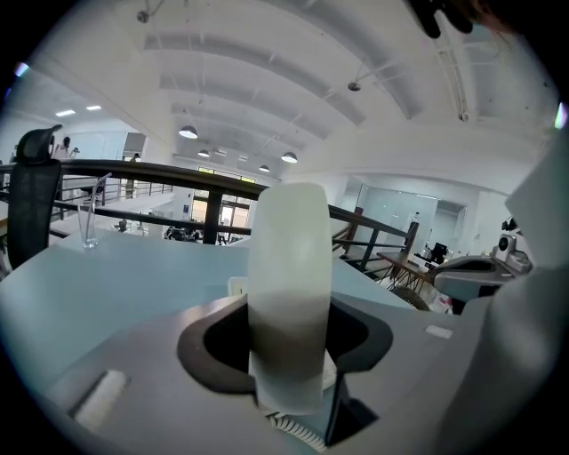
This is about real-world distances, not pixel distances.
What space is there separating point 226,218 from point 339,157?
648.1 cm

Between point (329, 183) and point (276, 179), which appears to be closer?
point (329, 183)

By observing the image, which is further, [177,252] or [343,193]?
[343,193]

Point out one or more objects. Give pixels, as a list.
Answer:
- handset (289,294)

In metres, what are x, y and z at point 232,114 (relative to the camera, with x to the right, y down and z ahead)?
(-1.875, -4.112, 3.886)

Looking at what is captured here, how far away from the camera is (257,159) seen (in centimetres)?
638.7

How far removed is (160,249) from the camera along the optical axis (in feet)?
1.13

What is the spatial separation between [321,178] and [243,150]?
13.319 ft

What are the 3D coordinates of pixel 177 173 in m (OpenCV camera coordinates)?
(-0.422, -0.209, 0.430)

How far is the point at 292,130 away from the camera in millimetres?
4323

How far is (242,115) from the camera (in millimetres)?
3924

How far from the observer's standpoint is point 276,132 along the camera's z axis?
4767 millimetres

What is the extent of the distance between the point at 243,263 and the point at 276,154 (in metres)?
6.90

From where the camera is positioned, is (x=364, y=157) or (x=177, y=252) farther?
(x=364, y=157)

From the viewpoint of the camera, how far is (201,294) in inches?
9.78

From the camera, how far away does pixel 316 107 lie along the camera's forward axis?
3.03m

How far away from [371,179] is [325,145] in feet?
6.68

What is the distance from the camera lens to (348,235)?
322.7 cm
